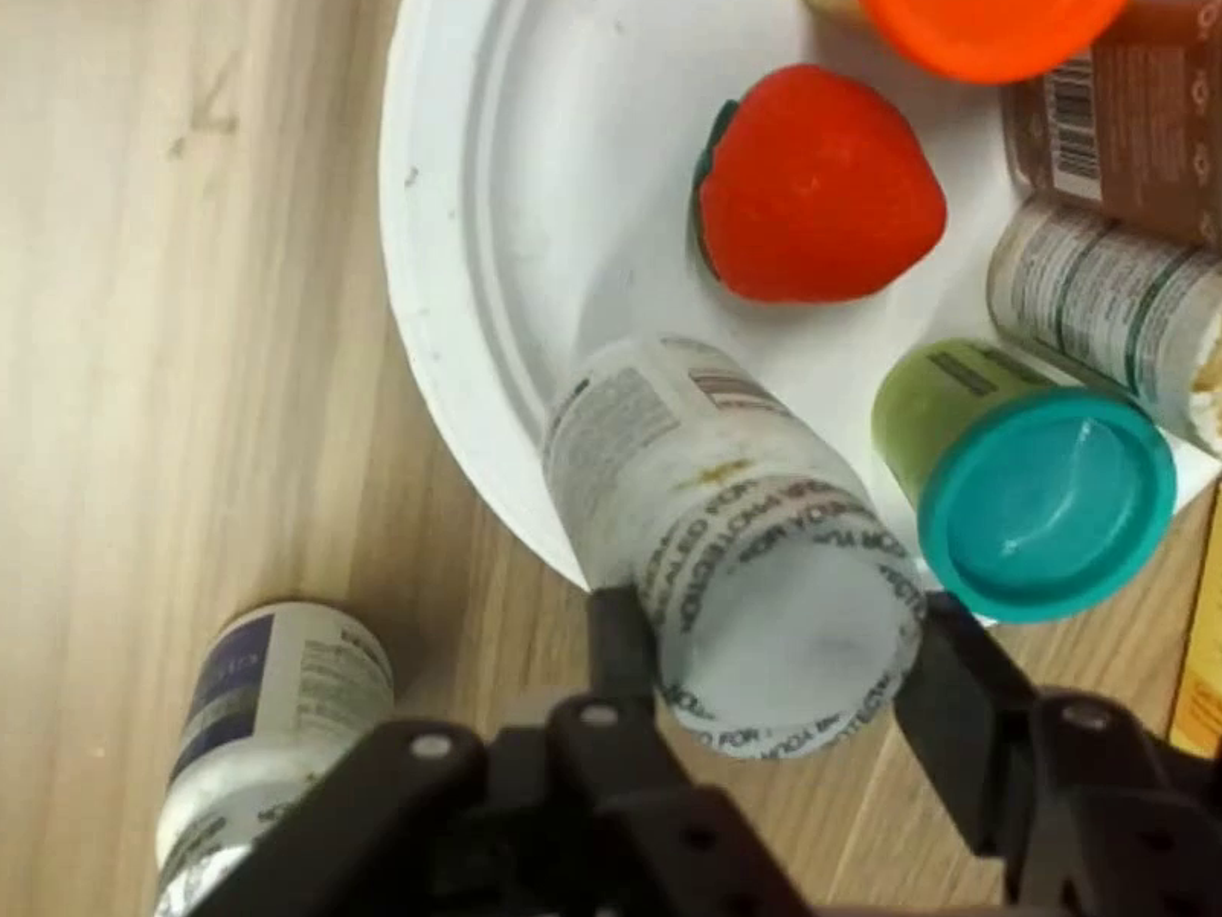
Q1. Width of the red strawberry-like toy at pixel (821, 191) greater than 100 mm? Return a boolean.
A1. False

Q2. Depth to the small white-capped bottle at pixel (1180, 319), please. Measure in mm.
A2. 195 mm.

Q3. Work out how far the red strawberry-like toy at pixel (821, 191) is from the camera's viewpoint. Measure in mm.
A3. 200 mm.

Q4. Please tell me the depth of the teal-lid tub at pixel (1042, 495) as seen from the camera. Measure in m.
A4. 0.229 m.

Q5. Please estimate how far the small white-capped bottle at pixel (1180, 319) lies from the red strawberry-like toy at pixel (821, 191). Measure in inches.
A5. 2.6 in.

